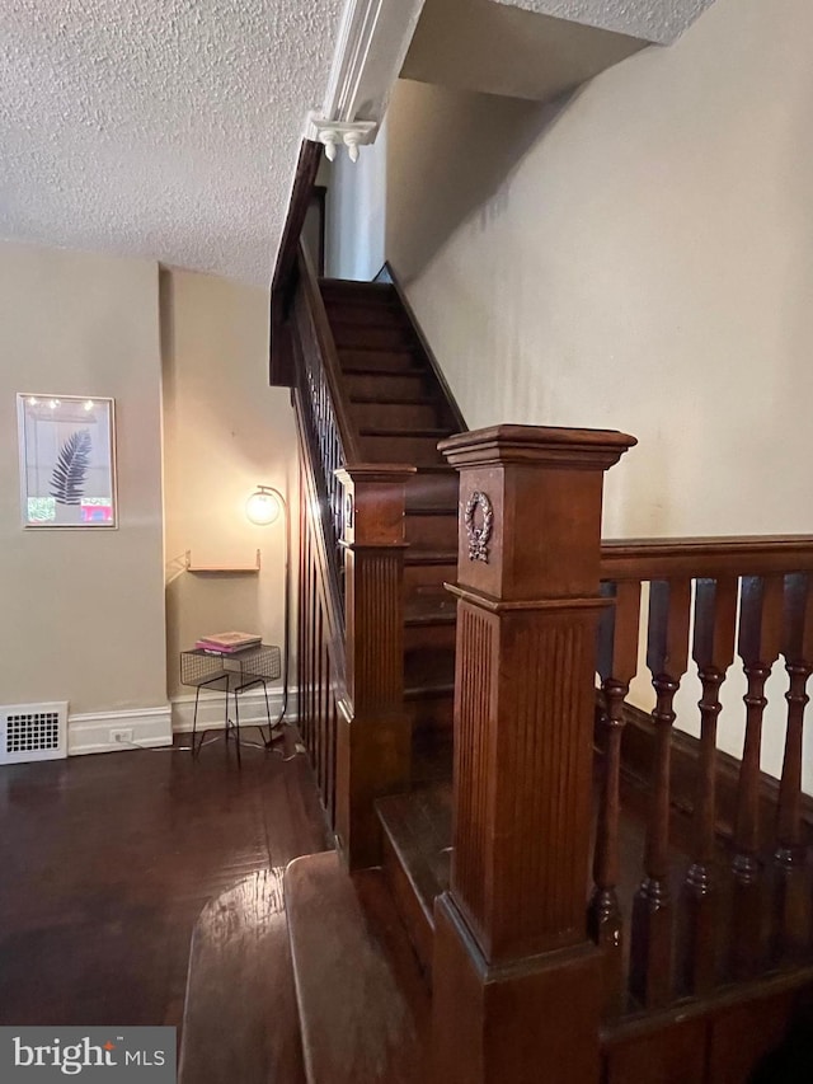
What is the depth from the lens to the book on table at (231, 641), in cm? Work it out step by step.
Opposite edges: (194, 646), (262, 640)
Physical size across the view ≈ 36.8 cm
Size in pixels = √((262 - 194)² + (646 - 640)²) = 68 px
Focal length ≈ 620 px
Depth = focal length · physical size / size in pixels = 620 · 36.8 / 68 = 335.5 cm
